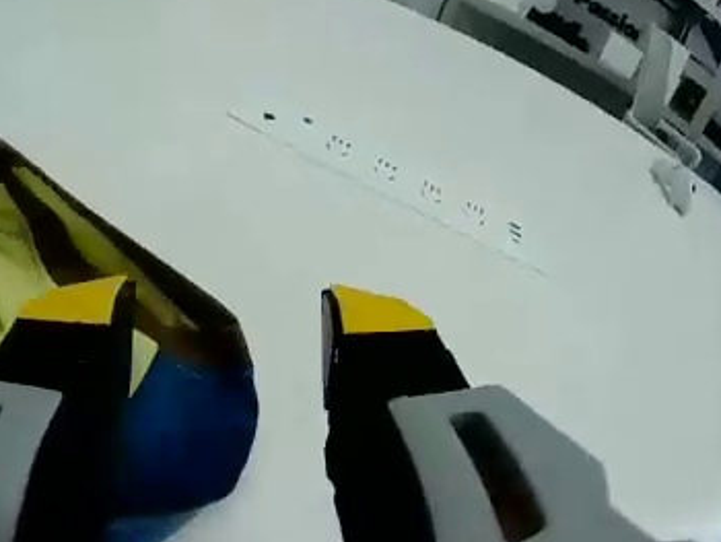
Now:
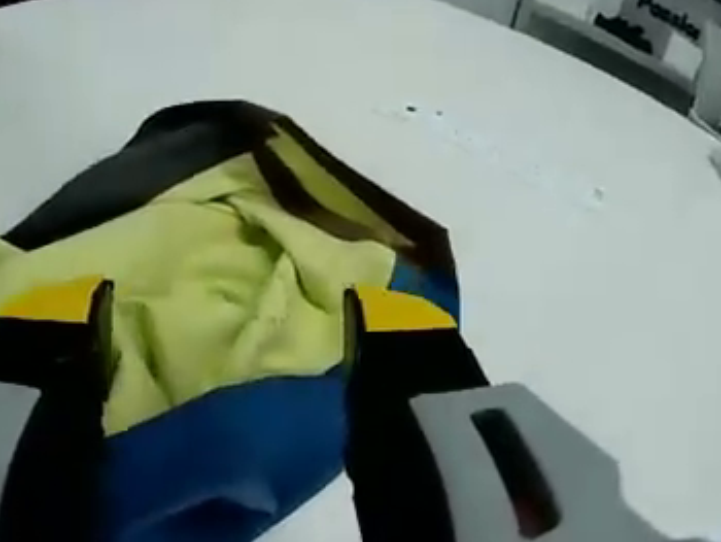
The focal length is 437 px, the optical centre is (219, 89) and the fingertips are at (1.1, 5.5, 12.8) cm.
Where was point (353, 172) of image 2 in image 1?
[115, 223]
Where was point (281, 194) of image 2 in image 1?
[41, 239]
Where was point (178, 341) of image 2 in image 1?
out of view
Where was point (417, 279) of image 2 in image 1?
[188, 376]
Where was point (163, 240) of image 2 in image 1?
out of view
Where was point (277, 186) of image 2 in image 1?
[37, 228]
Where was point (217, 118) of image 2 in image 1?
out of view
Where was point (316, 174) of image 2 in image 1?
[76, 222]
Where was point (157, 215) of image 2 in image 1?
out of view
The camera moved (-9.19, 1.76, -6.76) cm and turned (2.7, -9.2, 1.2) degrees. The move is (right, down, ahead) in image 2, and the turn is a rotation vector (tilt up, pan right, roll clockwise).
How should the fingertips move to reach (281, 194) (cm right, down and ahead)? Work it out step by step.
Match in image 1: (41, 239)
Lens distortion: too large to triangulate
Depth ≈ 26.7 cm
Right of the camera ≈ 3.9 cm
Down from the camera ≈ 6.6 cm
Offset = (right, down, depth) − fingertips = (3.9, 6.6, 26.7) − (1.1, 5.5, 12.8) = (2.8, 1.1, 13.9) cm
Is that point where the fingertips would close? no
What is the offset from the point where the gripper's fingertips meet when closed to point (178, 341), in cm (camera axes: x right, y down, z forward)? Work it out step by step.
Match in image 1: out of view, so can't triangulate
Depth ≈ 15.0 cm
Right of the camera ≈ -1.6 cm
Down from the camera ≈ 9.9 cm
Offset = (right, down, depth) − fingertips = (-1.6, 9.9, 15.0) − (1.1, 5.5, 12.8) = (-2.7, 4.4, 2.2) cm
Is that point where the fingertips would close? no
